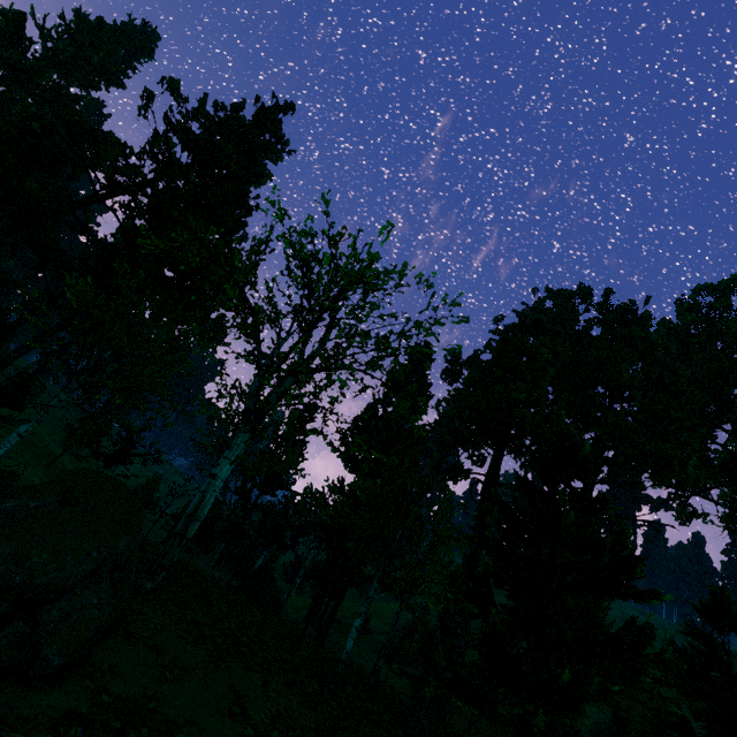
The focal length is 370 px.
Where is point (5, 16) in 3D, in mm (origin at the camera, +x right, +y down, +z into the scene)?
(-51238, -49614, 51969)

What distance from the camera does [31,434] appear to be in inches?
1634

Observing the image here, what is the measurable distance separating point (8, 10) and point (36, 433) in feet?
194

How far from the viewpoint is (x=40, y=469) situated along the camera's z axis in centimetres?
3928

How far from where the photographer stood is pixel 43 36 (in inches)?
2229

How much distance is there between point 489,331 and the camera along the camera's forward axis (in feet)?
84.7

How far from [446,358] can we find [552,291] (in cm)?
2340

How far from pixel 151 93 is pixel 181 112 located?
13.2ft

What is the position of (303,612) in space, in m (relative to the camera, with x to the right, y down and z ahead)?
(-8.64, 32.34, 48.94)

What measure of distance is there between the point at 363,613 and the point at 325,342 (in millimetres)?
14504

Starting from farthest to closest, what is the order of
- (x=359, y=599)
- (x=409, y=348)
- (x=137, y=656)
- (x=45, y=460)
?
(x=359, y=599), (x=45, y=460), (x=409, y=348), (x=137, y=656)

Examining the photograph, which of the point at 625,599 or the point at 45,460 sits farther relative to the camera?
the point at 45,460

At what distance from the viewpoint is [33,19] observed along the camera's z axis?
183 feet

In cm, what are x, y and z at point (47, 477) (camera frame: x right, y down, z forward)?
(-3400, 1154, 3906)

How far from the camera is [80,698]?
9.43 metres

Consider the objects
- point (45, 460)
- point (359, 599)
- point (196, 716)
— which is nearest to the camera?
point (196, 716)

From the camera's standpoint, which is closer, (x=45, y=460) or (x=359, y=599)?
(x=45, y=460)

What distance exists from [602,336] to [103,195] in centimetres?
5415

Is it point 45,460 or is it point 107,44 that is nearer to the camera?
point 45,460

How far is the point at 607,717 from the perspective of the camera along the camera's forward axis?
39625 millimetres

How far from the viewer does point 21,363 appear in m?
66.6

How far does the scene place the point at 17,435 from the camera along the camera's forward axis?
19734 mm

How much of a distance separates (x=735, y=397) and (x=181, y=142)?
6719 centimetres
